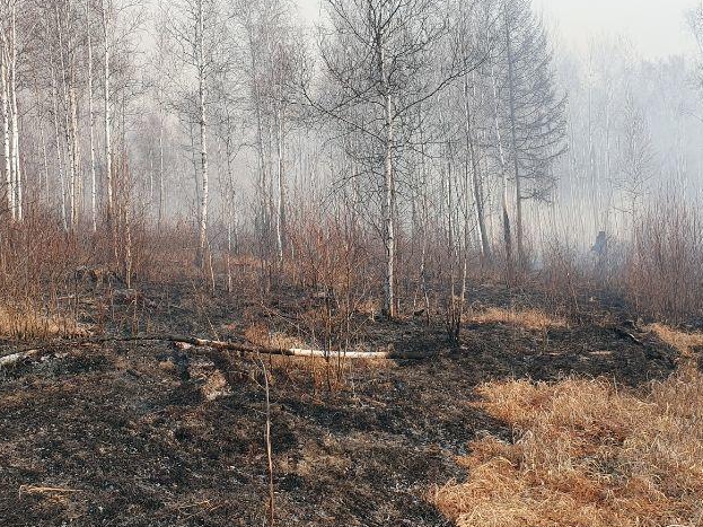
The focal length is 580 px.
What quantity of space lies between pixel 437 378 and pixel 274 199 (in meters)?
18.1

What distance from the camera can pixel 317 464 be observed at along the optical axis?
456 cm

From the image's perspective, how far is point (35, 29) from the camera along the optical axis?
18349 mm

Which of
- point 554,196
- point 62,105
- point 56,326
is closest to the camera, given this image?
point 56,326

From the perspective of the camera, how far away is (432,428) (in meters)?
5.48

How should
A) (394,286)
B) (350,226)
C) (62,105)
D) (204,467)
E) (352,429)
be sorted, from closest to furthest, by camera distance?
1. (204,467)
2. (352,429)
3. (350,226)
4. (394,286)
5. (62,105)

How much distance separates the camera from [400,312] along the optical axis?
993cm

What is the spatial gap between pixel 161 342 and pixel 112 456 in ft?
9.53

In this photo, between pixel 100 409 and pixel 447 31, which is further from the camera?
pixel 447 31

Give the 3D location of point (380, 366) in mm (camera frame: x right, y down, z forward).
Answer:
(370, 1228, 7012)

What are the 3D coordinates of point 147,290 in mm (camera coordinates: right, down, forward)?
(-3818, 496, 11214)

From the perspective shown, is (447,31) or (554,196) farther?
(554,196)

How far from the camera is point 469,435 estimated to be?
541cm

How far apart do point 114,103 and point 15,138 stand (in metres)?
8.38

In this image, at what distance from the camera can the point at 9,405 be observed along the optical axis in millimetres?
5037

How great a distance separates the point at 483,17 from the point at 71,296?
16.5 m

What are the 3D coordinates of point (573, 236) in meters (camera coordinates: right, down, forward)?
(15.75, -1.94, 40.03)

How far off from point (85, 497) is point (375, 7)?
8.90m

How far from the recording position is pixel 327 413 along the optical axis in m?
5.59

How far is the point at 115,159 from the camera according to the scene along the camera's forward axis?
9.76m

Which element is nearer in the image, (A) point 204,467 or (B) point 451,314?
(A) point 204,467

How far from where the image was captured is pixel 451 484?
173 inches

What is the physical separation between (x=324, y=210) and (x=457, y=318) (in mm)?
2735
